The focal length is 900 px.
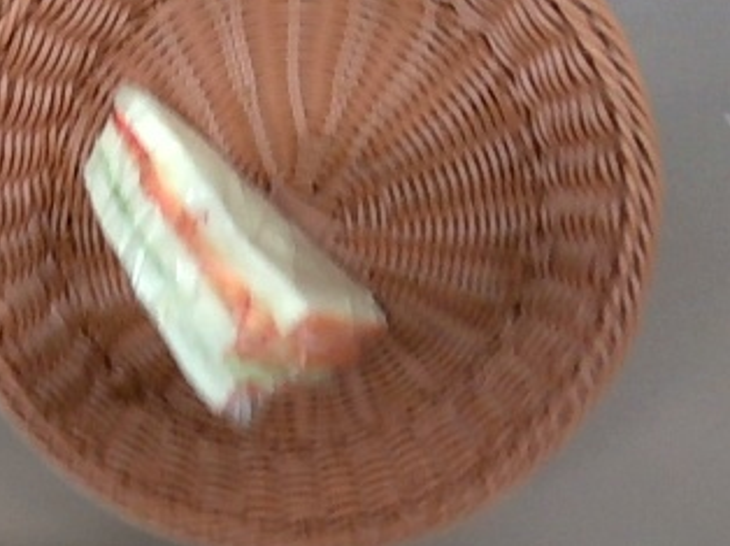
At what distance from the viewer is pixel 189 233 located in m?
0.329

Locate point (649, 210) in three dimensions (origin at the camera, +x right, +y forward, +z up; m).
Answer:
(0.110, 0.373, 0.023)

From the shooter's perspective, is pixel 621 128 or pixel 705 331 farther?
pixel 705 331

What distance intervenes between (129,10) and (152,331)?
0.463 ft

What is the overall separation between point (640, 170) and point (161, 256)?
0.611 ft

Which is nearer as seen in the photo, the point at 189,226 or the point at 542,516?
the point at 189,226

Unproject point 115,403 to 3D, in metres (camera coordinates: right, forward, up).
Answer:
(-0.119, 0.414, -0.061)

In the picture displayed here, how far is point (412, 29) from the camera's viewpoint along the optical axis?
0.393m

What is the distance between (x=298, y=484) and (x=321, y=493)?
12 millimetres

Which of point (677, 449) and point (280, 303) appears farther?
point (677, 449)

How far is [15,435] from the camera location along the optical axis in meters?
0.441

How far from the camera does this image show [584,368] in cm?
39.0

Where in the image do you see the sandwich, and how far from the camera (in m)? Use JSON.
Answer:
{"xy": [228, 282], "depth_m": 0.312}

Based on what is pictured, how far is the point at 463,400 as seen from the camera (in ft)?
1.393

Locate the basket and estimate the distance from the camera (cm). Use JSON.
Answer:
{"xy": [484, 96], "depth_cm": 40.1}

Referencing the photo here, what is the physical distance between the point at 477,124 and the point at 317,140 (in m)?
0.069

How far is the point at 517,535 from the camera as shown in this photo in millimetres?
473

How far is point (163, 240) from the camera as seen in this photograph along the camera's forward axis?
0.333 m

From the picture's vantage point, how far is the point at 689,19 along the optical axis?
0.412m
